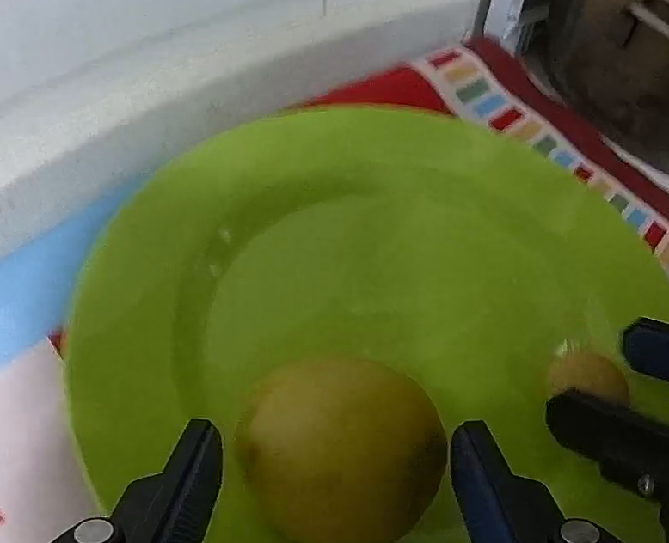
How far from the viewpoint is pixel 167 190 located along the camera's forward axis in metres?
0.195

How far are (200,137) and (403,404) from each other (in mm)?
158

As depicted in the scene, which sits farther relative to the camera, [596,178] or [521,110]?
[521,110]

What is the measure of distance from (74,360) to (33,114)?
9.6 centimetres

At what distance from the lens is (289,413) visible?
0.341 ft

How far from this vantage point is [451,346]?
17.8 cm

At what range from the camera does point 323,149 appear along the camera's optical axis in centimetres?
22.2

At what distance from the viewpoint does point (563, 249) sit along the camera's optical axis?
0.664ft

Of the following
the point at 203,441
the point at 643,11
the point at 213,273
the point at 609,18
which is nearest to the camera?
the point at 203,441

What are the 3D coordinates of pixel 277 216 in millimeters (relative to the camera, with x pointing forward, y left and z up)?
(206, 22, 21)

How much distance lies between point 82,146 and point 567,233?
19.7cm

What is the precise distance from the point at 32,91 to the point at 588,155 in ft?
0.891

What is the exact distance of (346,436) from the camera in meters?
0.098

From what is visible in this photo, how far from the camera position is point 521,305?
0.191 m

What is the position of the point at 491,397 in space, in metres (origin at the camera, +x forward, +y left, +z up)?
(0.167, -0.052, -0.042)

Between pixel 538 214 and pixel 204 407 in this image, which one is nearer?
pixel 204 407

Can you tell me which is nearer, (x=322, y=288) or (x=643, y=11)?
(x=322, y=288)

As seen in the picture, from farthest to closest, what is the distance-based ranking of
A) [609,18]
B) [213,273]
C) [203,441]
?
[609,18] → [213,273] → [203,441]

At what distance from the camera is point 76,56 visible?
17.1 cm

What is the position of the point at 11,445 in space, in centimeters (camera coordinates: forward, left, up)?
(14.6, 10.8, -5.7)

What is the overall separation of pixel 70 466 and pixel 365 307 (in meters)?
0.115

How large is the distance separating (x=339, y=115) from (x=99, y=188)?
10.9 cm

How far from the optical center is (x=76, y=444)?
0.131m
